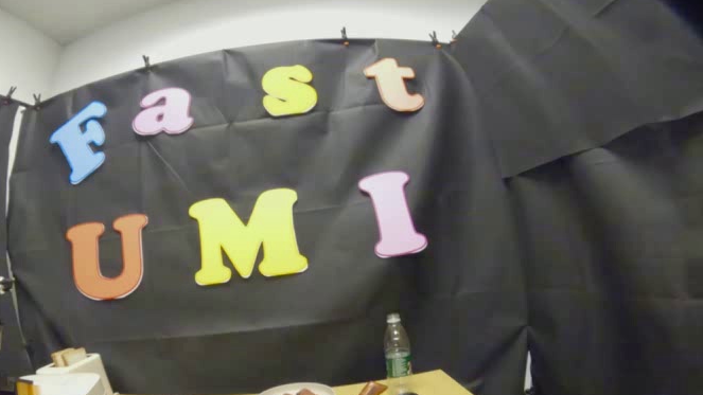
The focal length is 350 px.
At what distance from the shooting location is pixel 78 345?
0.696 meters

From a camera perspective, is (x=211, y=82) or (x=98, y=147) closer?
(x=98, y=147)

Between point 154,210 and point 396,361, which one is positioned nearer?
point 396,361

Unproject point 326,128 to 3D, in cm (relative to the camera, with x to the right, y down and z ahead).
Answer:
(-8.0, -27.8, 117.0)

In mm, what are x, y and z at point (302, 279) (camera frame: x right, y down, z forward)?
(-141, 270, 950)

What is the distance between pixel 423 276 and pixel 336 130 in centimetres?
62.0

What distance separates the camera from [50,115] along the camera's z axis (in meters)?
0.971

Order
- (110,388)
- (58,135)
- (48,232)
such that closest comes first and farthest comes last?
1. (110,388)
2. (48,232)
3. (58,135)

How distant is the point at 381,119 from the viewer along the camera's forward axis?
3.895 feet

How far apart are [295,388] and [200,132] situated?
98.9 centimetres

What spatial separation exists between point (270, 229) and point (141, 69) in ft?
3.226

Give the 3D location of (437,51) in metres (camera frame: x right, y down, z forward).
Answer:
(0.405, -0.753, 1.345)

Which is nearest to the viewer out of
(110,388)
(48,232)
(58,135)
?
(110,388)

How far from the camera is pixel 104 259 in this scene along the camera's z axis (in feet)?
2.778

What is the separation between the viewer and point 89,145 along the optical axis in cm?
98.1

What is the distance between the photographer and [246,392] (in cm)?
79.7

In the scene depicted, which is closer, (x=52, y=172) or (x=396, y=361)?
(x=396, y=361)

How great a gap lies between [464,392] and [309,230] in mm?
678

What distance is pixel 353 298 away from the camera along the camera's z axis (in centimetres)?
93.8

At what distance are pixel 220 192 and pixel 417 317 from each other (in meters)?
0.768

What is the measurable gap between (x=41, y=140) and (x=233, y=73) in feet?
2.753

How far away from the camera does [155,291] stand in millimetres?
864

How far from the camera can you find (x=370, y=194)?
1.066m
